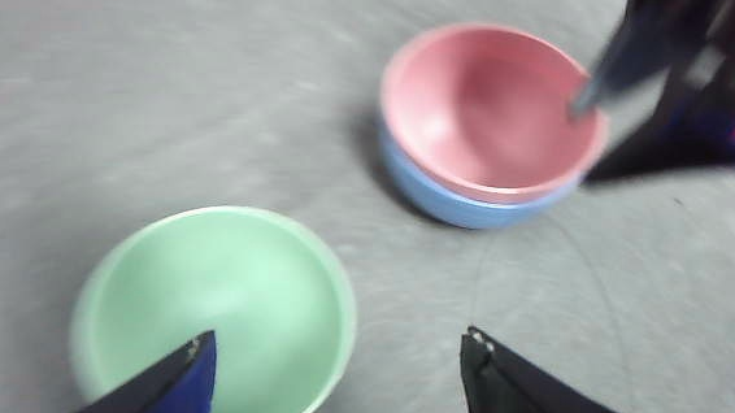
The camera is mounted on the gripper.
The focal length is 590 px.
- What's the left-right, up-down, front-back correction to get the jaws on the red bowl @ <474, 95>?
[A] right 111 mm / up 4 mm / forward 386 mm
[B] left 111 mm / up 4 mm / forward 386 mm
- [A] right 111 mm / up 4 mm / forward 386 mm
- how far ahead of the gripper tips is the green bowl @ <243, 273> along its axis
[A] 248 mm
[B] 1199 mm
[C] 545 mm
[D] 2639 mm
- [A] 248 mm
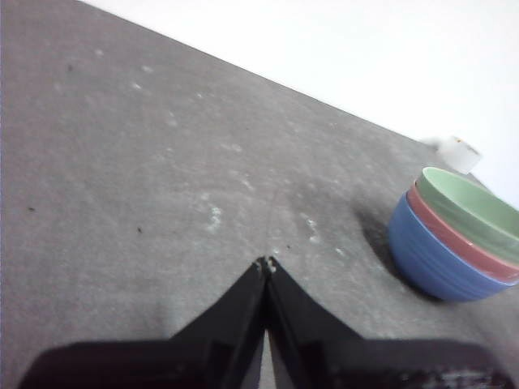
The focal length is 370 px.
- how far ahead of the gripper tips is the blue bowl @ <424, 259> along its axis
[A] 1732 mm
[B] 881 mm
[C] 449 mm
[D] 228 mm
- [D] 228 mm
